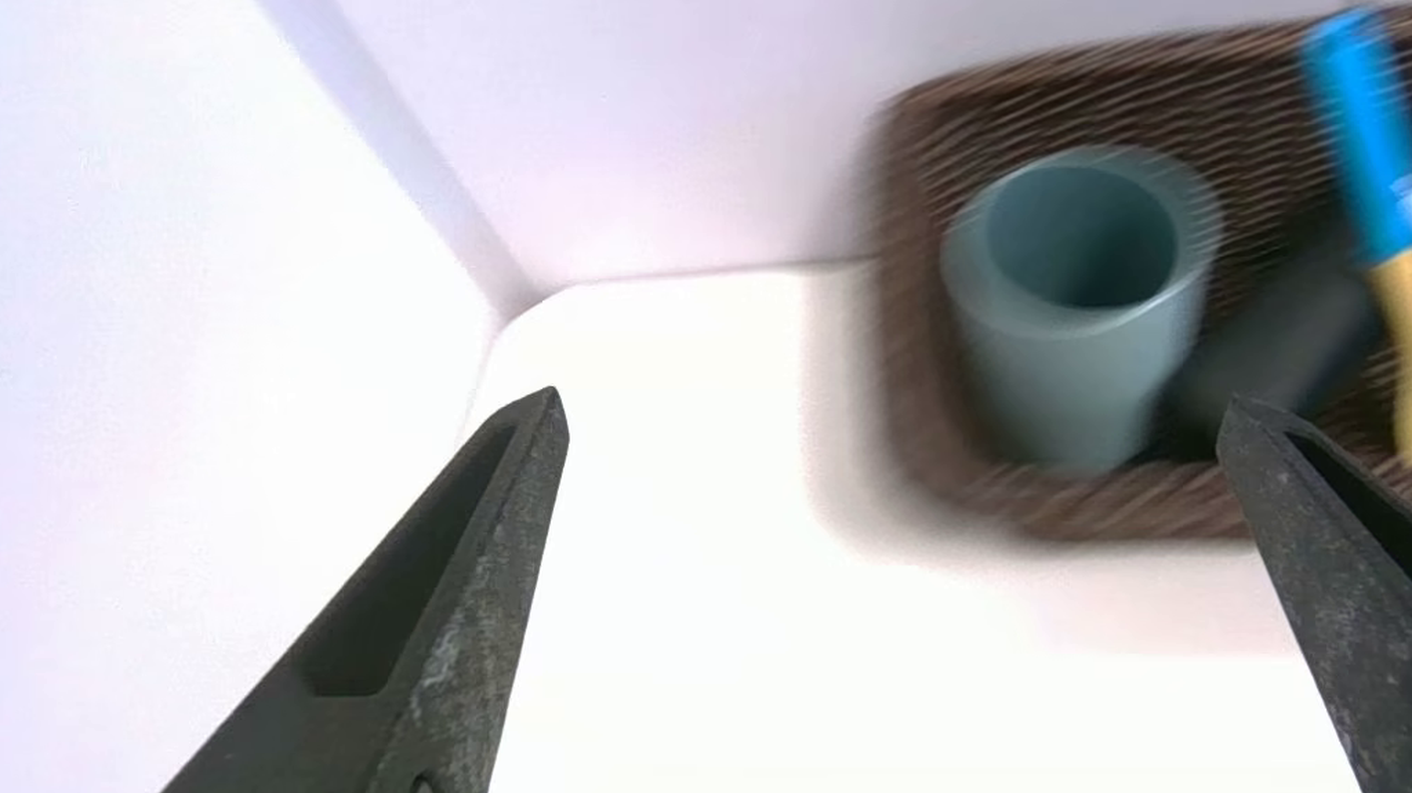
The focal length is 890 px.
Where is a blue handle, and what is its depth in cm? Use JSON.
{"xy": [1347, 55], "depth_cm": 30.7}
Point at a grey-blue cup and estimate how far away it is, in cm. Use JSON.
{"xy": [1078, 253], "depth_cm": 33.1}
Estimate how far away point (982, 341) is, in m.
0.306
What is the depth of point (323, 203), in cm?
35.9
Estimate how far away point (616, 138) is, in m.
0.423
